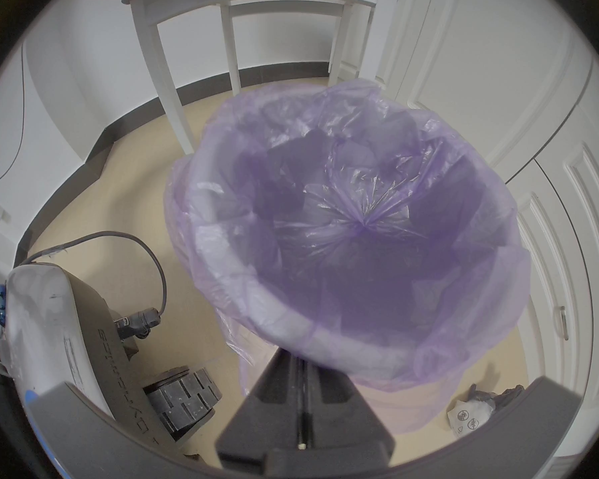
Seen from the camera, the spot at 224,335 lies at a depth of 244 millimetres.
By my estimate, the spot at 243,387 is 209 millimetres from the camera.
Of the two, the spot at 229,336 and the spot at 147,175, the farther is the spot at 147,175.
Checking the spot at 179,292 against the spot at 143,200, the one with less depth is the spot at 179,292.
The depth at the spot at 153,240 is 315 millimetres.
distance from the spot at 147,175 to the spot at 153,240 is roughly 256 millimetres
As the crow flies, the spot at 179,292 to the spot at 243,387 is 198 millimetres.
